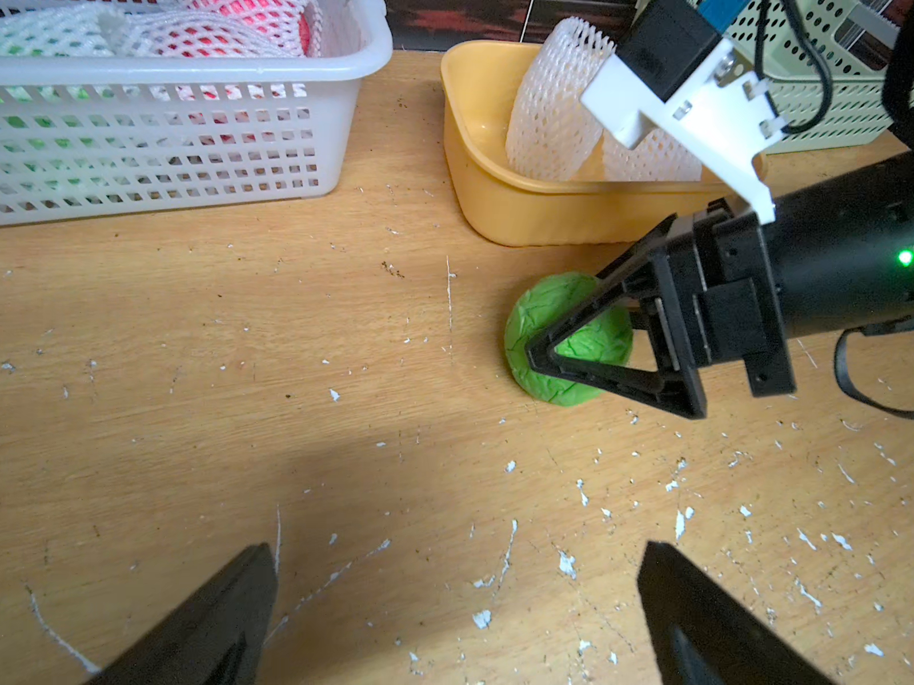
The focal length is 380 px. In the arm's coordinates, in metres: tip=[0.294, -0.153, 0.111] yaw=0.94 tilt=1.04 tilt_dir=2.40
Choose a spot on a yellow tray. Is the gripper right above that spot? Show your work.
Yellow tray: at (518, 210)
Going straight down, the gripper lands at: (409, 583)
Error right in the picture ~ 0.057 m
Error up in the picture ~ 0.200 m
Picture right, in the arm's axes = (cos(yaw), sin(yaw)) = (cos(0.94), sin(0.94)) = (0.590, 0.808)
Picture up, in the arm's axes = (-sin(yaw), cos(yaw)) = (-0.808, 0.590)
Move = error right * picture right + error up * picture up = 0.057 * (0.590, 0.808) + 0.200 * (-0.808, 0.590) = (-0.128, 0.164) m
Target = tip + move = (0.294, -0.153) + (-0.128, 0.164) = (0.166, 0.011) m
Distance to move = sqrt((-0.128)**2 + 0.164**2) = 0.208 m
Lined up (within 0.02 m)? 0.208 >= 0.02, so no
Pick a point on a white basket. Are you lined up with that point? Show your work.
White basket: at (125, 134)
Going straight down, the gripper lands at: (409, 583)
Error right in the picture ~ -0.162 m
Error up in the picture ~ 0.183 m
Picture right, in the arm's axes = (cos(yaw), sin(yaw)) = (cos(0.94), sin(0.94)) = (0.590, 0.808)
Picture up, in the arm's axes = (-sin(yaw), cos(yaw)) = (-0.808, 0.590)
Move = error right * picture right + error up * picture up = -0.162 * (0.590, 0.808) + 0.183 * (-0.808, 0.590) = (-0.243, -0.023) m
Target = tip + move = (0.294, -0.153) + (-0.243, -0.023) = (0.051, -0.176) m
Distance to move = sqrt((-0.243)**2 + (-0.023)**2) = 0.244 m
Lined up (within 0.02 m)? 0.244 >= 0.02, so no
